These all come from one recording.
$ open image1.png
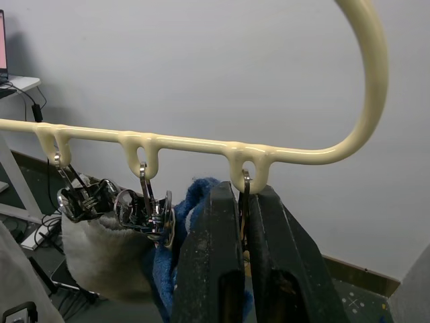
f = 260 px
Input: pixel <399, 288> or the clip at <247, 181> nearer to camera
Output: the clip at <247, 181>
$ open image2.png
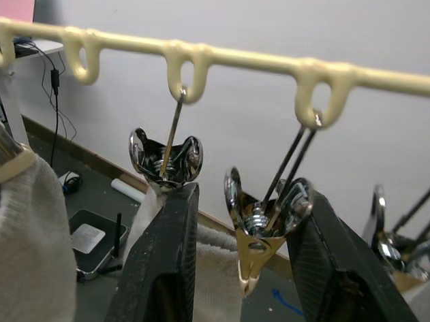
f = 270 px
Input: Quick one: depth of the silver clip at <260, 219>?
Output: roughly 0.086 metres
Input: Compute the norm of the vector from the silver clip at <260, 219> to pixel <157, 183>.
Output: roughly 0.045 metres
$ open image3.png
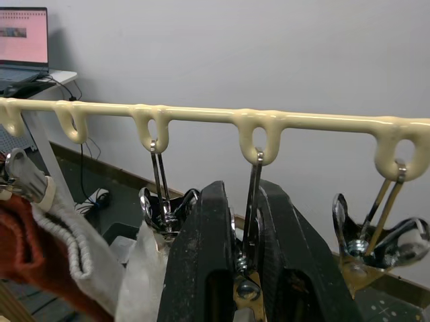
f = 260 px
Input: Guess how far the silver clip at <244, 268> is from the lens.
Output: roughly 0.085 metres
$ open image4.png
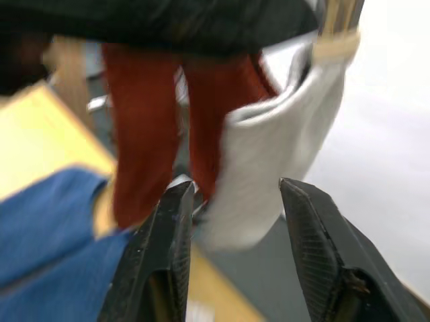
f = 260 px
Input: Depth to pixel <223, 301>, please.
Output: roughly 0.220 metres
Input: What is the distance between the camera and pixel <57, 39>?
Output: roughly 0.075 metres
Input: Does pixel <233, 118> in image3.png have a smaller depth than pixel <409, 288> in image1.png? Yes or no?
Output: yes
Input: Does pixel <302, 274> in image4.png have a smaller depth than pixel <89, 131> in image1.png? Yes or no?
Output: yes
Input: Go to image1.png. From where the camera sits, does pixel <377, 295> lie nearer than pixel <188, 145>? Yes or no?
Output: no
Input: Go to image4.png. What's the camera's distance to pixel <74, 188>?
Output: roughly 0.267 metres
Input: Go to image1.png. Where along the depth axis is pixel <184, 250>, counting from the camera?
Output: roughly 0.066 metres
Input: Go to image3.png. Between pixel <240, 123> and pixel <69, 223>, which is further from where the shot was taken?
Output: pixel <69, 223>
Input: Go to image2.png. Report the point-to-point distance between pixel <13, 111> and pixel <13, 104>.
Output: roughly 0.024 metres
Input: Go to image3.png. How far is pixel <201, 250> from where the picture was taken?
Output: roughly 0.065 metres
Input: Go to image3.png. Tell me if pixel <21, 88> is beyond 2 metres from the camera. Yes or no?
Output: no
